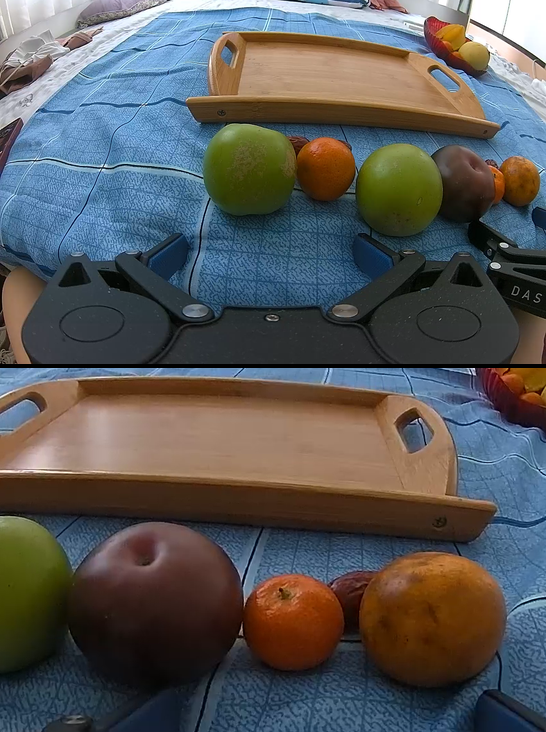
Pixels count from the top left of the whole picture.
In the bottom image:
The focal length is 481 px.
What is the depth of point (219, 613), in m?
0.15
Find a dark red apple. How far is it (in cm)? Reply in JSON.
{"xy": [155, 603], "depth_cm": 13.9}
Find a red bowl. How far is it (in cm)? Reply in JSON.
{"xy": [520, 408], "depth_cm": 51.4}
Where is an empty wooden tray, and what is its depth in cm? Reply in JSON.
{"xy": [206, 436], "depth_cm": 34.6}
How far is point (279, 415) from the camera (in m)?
0.40
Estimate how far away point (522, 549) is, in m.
0.26
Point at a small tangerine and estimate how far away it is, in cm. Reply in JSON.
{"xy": [292, 620], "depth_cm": 16.0}
